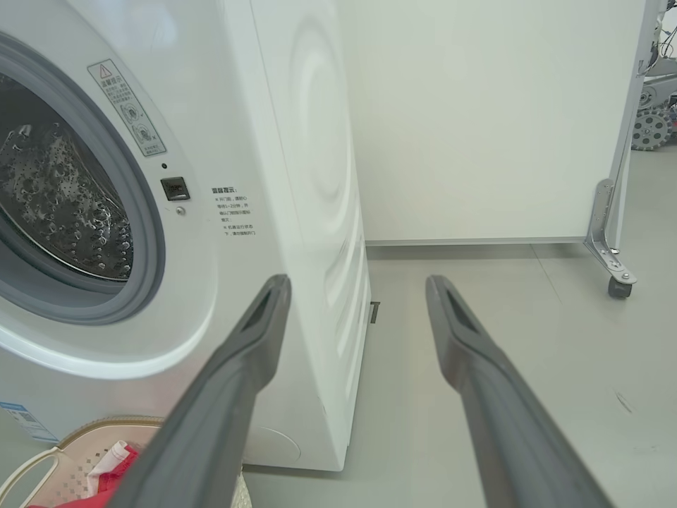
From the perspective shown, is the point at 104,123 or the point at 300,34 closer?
the point at 104,123

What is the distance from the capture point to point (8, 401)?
1.768 feet

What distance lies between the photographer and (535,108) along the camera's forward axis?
31.19 inches

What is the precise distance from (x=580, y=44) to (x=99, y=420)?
111.6 centimetres

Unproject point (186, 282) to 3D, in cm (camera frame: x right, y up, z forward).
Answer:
(-16.7, -3.0, 37.3)

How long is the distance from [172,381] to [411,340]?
0.504 meters

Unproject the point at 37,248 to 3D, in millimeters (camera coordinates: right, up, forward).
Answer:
(-441, 8, 495)

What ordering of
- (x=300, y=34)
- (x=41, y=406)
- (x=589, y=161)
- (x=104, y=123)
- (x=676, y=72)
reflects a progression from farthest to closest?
(x=676, y=72), (x=589, y=161), (x=41, y=406), (x=300, y=34), (x=104, y=123)

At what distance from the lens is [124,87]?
0.937ft

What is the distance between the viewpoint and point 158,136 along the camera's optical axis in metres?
0.297

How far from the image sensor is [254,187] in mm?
288

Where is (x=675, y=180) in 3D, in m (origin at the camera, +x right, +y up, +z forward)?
(1.332, 0.293, 1.336)

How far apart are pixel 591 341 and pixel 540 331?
0.314ft

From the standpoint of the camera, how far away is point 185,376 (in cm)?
42.3

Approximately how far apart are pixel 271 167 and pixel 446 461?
51.1cm

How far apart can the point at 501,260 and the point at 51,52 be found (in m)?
1.020

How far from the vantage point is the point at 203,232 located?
0.330m

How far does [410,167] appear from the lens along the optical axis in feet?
2.953

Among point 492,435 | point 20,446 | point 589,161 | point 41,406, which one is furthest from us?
point 589,161

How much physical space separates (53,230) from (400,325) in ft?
2.253

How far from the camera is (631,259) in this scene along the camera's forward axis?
3.023 feet

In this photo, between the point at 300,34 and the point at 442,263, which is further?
the point at 442,263

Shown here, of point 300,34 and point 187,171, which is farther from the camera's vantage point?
point 300,34
